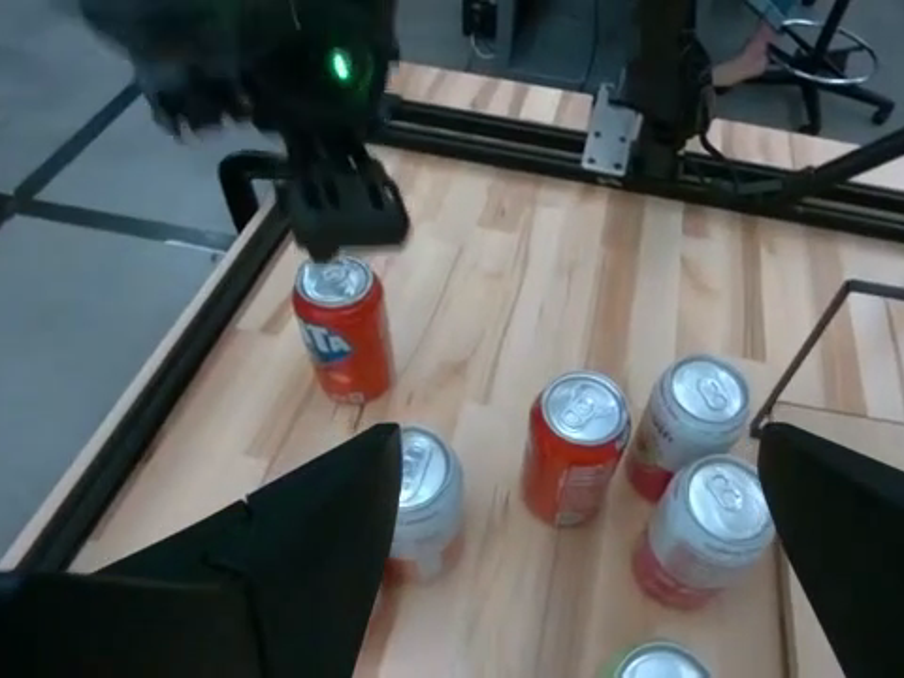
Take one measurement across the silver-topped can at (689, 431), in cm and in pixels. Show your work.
True size ≈ 6.0 cm
Opposite edges: (645, 414), (731, 447)
Size in pixels = √((731 − 645)² + (447 − 414)²) = 92 px
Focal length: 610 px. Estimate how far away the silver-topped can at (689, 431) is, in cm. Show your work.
Distance from the camera = focal length × true size ÷ size in pixels = 610 × 6.0 ÷ 92 = 39.8 cm
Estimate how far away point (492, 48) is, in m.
2.570
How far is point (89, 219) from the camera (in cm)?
174.7
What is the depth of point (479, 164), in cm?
75.7
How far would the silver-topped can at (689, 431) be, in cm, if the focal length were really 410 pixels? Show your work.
Distance from the camera = focal length × true size ÷ size in pixels = 410 × 6.0 ÷ 92 = 26.7 cm
